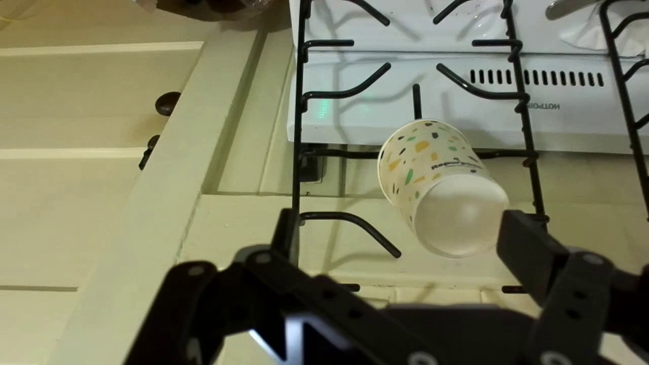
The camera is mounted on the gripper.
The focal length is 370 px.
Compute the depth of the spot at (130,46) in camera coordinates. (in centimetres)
96.0 centimetres.

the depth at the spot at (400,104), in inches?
17.9 inches.

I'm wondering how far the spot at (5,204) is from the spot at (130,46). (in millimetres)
500 millimetres.

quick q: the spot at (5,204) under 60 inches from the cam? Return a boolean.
True

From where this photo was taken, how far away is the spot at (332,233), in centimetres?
40.4 centimetres.

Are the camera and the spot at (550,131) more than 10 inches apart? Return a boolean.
True

